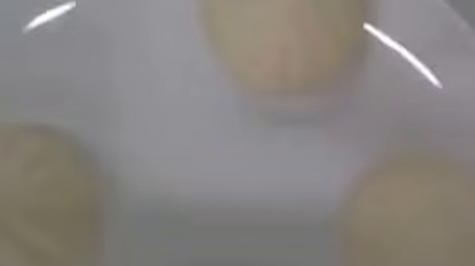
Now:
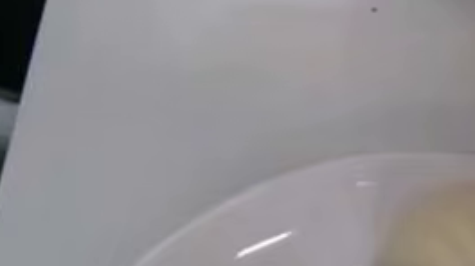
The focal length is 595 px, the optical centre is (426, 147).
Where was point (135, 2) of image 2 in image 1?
out of view
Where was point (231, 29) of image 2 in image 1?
out of view
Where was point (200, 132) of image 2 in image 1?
out of view
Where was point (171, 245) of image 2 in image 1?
out of view
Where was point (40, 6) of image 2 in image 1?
out of view
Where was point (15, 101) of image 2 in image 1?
out of view
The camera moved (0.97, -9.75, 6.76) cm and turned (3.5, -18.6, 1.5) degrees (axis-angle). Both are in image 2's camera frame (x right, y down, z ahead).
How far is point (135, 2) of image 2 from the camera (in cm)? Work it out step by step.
Match in image 1: out of view, so can't triangulate
Depth by eye ≈ 27.4 cm
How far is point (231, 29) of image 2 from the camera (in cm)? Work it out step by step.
Match in image 1: out of view, so can't triangulate
Depth by eye ≈ 27.3 cm
